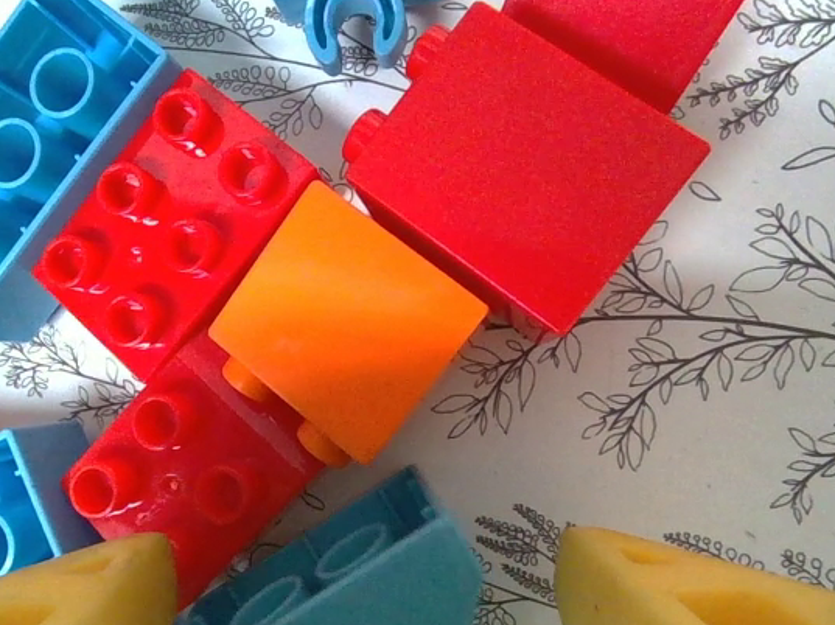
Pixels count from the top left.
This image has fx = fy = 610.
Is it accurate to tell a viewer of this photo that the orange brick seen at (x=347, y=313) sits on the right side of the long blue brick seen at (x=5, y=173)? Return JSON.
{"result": "yes"}
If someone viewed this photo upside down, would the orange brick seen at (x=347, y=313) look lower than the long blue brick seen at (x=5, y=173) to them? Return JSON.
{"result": "no"}
